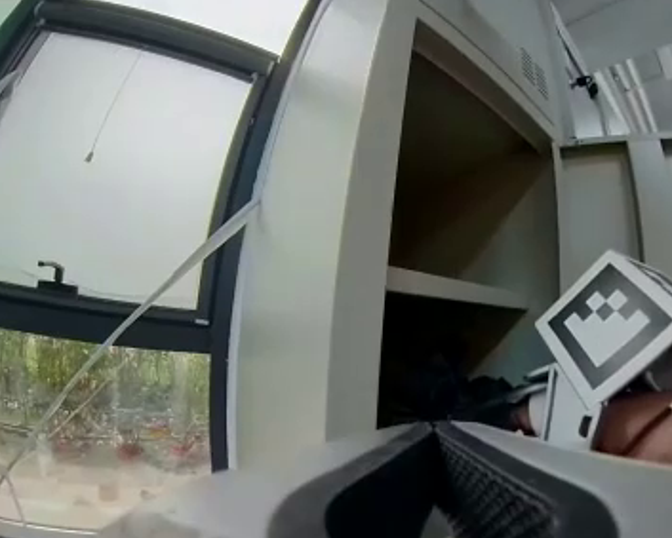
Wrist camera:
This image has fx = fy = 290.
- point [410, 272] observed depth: 229 millimetres
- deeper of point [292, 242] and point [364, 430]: Point [292, 242]
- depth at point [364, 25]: 214 millimetres
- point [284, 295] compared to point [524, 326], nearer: Point [284, 295]
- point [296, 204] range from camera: 266 millimetres
